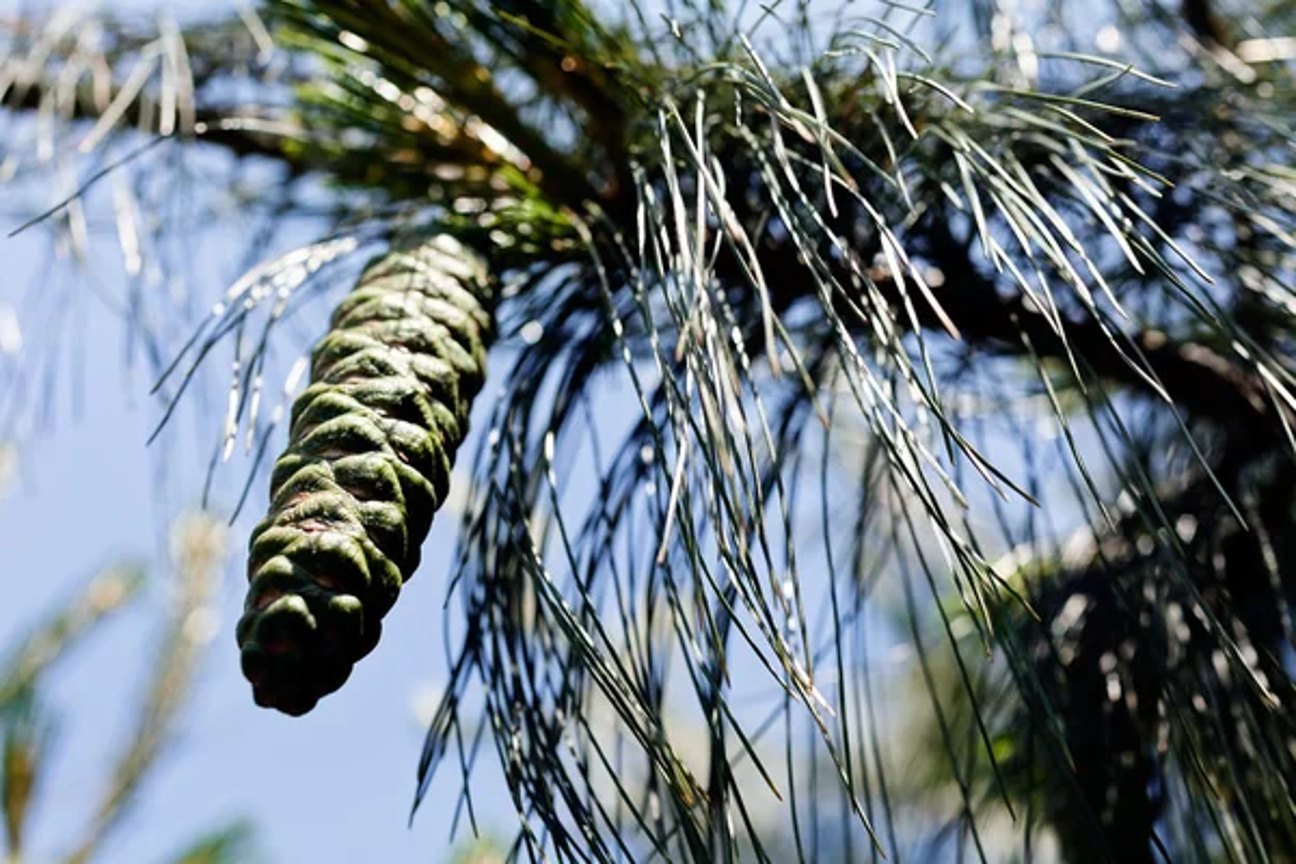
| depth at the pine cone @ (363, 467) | 25.5 inches |
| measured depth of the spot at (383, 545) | 25.2 inches |
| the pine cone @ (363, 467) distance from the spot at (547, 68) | 9.2 inches |
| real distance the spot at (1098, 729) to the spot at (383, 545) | 13.1 inches |
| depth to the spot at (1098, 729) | 33.9 inches |
